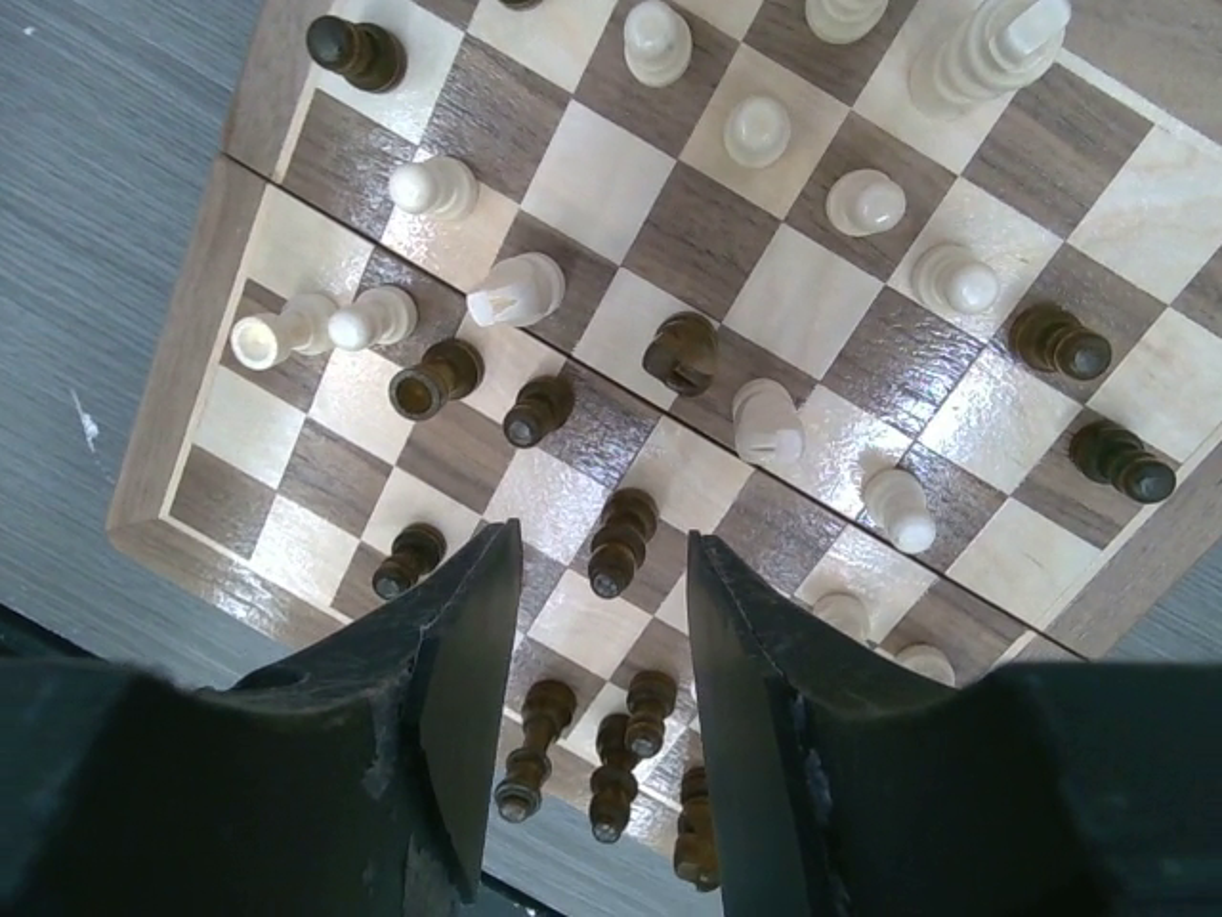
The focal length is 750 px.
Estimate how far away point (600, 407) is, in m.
0.210
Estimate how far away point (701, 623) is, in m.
0.120
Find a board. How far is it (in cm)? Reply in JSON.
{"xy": [294, 478], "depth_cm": 23.3}
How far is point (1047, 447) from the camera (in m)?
0.195
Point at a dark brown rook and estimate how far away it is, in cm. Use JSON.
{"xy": [548, 707], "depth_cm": 23.5}
